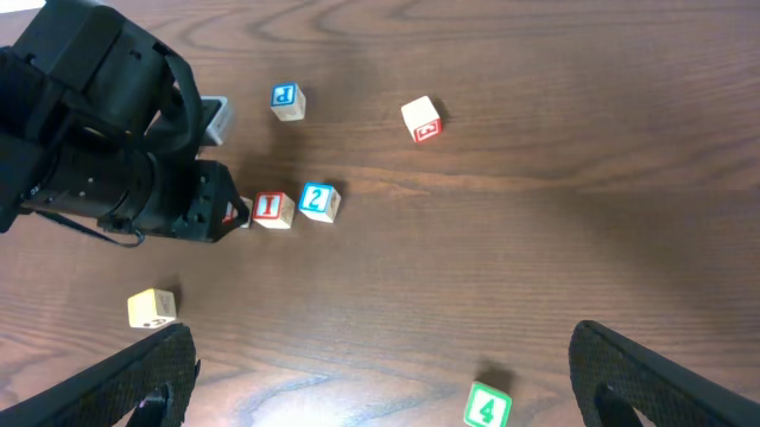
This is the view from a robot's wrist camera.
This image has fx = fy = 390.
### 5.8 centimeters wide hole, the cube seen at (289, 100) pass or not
yes

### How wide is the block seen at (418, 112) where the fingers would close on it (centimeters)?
3.2 centimeters

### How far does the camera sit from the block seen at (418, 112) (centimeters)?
39.3 centimeters

